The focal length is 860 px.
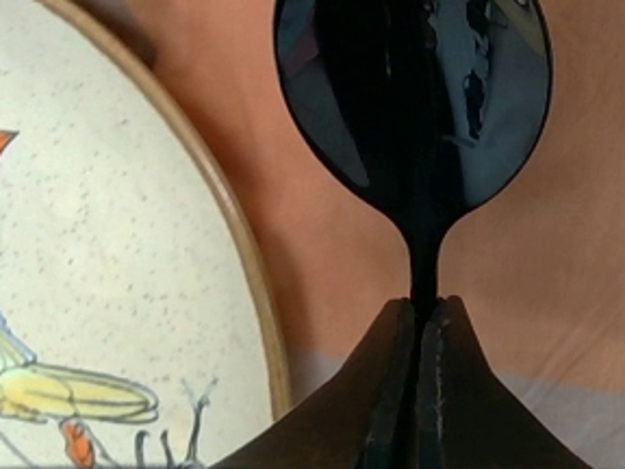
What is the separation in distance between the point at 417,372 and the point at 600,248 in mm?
47

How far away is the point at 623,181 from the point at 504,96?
0.030 m

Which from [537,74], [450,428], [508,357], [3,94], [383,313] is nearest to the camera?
[450,428]

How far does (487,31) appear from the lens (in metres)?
0.108

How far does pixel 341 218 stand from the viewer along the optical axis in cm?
15.8

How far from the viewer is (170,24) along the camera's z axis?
159 millimetres

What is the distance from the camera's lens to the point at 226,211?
15.8 centimetres

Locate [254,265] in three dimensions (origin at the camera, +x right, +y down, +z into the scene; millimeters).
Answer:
(-10, 6, 158)

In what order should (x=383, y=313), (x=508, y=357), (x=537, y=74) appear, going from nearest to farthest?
(x=537, y=74) < (x=383, y=313) < (x=508, y=357)

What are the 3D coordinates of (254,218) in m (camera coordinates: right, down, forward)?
(-0.010, -0.003, 0.164)

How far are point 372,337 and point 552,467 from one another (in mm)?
49

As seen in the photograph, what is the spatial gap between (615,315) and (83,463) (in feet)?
0.477

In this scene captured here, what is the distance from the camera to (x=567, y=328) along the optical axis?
5.70 inches

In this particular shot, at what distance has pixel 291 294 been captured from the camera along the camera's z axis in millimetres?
166

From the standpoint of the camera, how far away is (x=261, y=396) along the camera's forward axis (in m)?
0.175

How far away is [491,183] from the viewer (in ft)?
0.390

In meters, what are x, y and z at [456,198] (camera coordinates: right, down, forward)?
(0.021, -0.005, 0.121)

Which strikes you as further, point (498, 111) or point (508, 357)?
point (508, 357)

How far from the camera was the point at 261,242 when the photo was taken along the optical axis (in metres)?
0.164

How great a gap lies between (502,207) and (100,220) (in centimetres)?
9.1

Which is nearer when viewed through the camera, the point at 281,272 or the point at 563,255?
the point at 563,255

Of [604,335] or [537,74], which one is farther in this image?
[604,335]

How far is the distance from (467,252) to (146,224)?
0.071 metres
